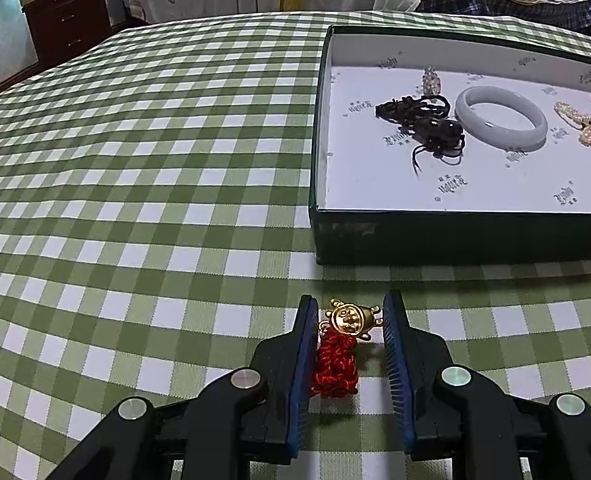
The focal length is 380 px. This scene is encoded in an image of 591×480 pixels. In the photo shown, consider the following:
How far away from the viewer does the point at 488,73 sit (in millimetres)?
273

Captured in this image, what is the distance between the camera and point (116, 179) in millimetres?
217

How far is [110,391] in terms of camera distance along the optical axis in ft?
0.43

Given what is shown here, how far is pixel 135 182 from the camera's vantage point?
0.698 ft

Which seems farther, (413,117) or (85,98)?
(85,98)

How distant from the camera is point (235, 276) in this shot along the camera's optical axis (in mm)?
166

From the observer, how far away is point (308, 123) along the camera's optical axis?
238 millimetres

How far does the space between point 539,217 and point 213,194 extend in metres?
0.16

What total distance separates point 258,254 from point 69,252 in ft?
0.36

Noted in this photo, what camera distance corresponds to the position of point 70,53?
5.167ft

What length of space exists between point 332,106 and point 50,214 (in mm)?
202

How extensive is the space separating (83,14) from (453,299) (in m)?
2.14

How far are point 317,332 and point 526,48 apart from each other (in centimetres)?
30.6

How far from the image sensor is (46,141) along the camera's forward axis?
0.855 ft

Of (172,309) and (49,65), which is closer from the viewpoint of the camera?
(172,309)

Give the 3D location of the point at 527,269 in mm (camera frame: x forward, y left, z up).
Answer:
(153, -108, -16)

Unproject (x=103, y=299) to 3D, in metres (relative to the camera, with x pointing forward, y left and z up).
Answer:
(0.161, 0.092, -0.029)

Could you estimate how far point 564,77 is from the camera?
0.26 meters

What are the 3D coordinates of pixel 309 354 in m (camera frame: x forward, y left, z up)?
(0.093, -0.003, -0.029)

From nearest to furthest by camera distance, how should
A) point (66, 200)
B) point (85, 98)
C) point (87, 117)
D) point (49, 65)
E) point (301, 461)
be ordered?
point (301, 461) < point (66, 200) < point (87, 117) < point (85, 98) < point (49, 65)

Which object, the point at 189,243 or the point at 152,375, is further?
the point at 189,243

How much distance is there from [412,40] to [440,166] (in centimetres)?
13.9

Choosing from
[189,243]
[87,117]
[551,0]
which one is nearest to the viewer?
[189,243]
